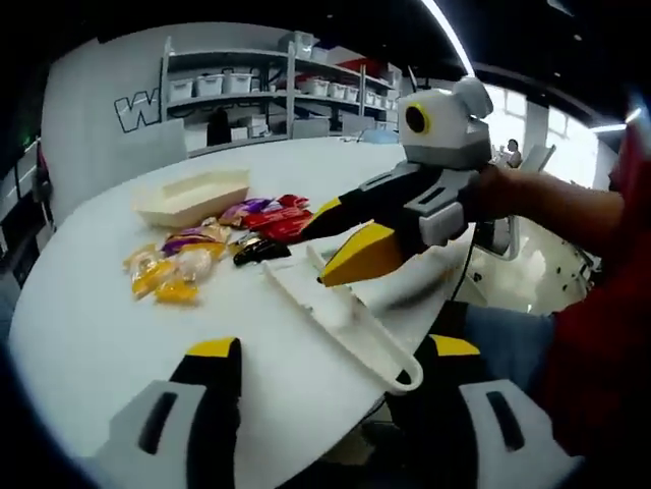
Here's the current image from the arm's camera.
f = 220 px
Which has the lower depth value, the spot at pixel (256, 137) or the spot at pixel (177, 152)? the spot at pixel (177, 152)
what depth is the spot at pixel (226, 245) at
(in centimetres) 20.9 cm
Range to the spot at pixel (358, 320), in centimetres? 14.3 cm
